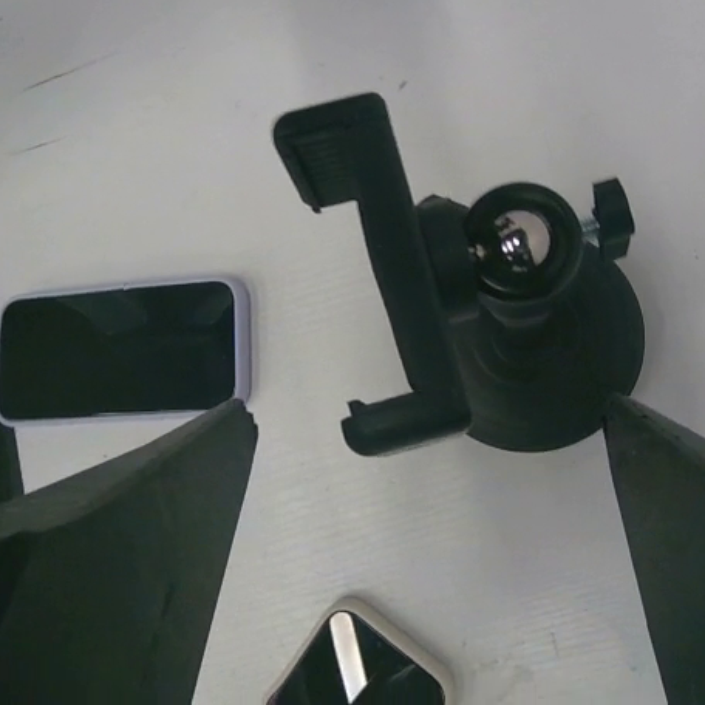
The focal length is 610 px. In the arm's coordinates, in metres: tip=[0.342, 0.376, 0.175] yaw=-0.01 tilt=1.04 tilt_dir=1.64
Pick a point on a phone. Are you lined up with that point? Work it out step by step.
Phone: pixel (152, 348)
Where the gripper would land if it went straight down: (429, 413)
Offset right in the image ≈ -0.177 m
Offset up in the image ≈ 0.041 m
Image right, in the arm's axes = (cos(yaw), sin(yaw)) = (cos(-0.01), sin(-0.01)) = (1.000, -0.010)
Image up, in the arm's axes = (-sin(yaw), cos(yaw)) = (0.010, 1.000)
Move = offset right · image right + offset up · image up = -0.177 · (1.000, -0.010) + 0.041 · (0.010, 1.000) = (-0.177, 0.043) m
Target = tip + move = (0.342, 0.376) + (-0.177, 0.043) = (0.165, 0.419) m
Distance to move = √((-0.177)² + 0.043²) = 0.182 m
Lined up (within 0.02 m)? 0.182 ≥ 0.02, so no
